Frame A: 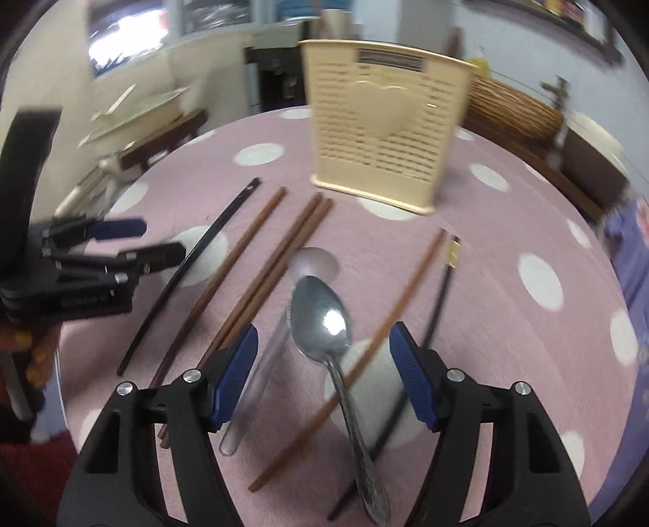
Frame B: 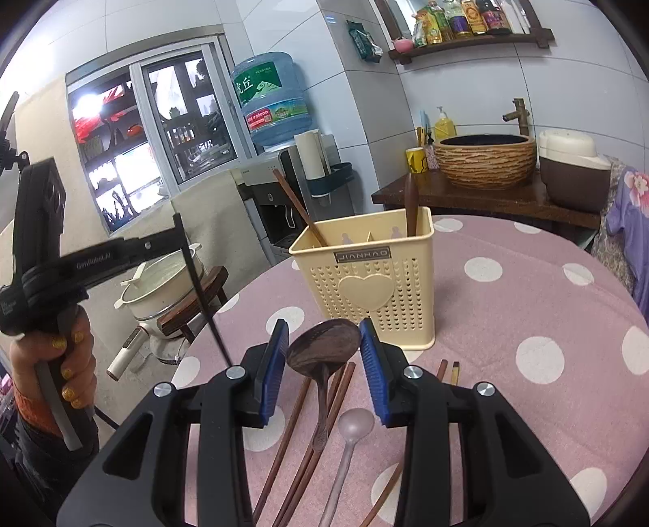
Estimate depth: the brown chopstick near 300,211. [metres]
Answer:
Approximately 0.292 metres.
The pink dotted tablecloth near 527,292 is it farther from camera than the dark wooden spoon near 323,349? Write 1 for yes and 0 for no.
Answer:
1
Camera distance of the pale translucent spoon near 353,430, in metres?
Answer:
Approximately 0.210 metres.
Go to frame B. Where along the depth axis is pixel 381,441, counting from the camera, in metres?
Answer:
Approximately 0.191 metres.
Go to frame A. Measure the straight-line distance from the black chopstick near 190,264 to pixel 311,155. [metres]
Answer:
Approximately 0.211 metres.
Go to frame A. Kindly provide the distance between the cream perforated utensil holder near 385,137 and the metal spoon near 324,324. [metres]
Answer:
Approximately 0.161 metres.
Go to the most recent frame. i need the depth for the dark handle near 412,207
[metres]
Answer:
Approximately 0.236 metres.
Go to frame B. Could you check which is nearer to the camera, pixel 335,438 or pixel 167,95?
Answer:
Pixel 335,438.
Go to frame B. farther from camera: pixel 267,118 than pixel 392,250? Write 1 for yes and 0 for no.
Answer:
1
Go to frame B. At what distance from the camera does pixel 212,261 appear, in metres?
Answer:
Approximately 1.016 metres.
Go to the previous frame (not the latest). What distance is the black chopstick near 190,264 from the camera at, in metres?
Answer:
Approximately 0.191 metres.
